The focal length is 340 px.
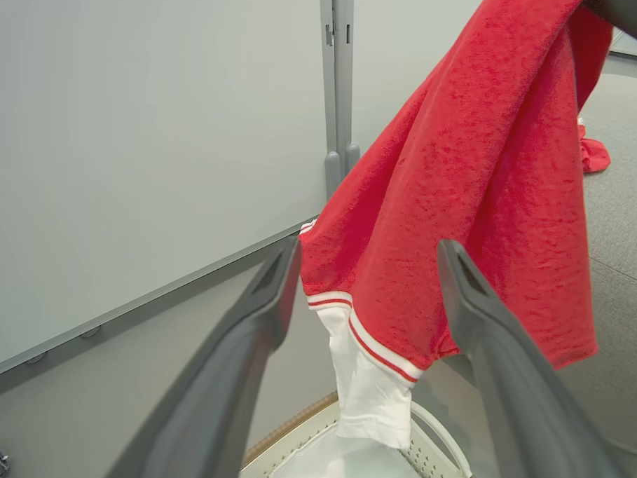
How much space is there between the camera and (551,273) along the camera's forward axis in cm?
17.4

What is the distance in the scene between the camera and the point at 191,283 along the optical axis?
817 mm

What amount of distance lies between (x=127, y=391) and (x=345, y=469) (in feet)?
1.351

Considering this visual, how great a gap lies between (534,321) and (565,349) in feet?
0.083

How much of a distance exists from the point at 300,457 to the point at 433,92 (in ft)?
1.485

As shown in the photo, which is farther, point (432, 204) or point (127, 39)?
point (127, 39)

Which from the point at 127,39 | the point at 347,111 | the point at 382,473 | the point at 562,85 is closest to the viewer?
the point at 562,85

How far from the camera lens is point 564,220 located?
162mm

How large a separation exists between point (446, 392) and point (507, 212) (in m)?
0.500

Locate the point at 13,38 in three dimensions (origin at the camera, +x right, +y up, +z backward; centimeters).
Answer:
(-36.5, 23.9, -42.0)

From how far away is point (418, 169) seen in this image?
0.179m

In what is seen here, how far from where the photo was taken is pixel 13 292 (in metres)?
0.555

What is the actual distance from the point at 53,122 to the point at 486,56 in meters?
0.553

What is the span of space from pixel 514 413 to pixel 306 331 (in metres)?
0.656

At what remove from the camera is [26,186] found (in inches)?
19.73

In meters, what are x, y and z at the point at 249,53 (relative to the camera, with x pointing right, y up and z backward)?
(-0.119, 0.320, -0.593)

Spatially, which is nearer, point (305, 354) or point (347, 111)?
point (305, 354)

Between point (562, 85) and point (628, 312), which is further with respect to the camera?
point (628, 312)

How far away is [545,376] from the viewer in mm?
60

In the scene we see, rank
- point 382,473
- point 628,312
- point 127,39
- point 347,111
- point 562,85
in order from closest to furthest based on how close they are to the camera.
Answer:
point 562,85, point 628,312, point 382,473, point 127,39, point 347,111

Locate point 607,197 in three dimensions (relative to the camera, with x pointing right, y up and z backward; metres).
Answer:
(0.377, 0.054, -0.398)

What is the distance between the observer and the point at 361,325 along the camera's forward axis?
0.221m

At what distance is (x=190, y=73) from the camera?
1.826ft
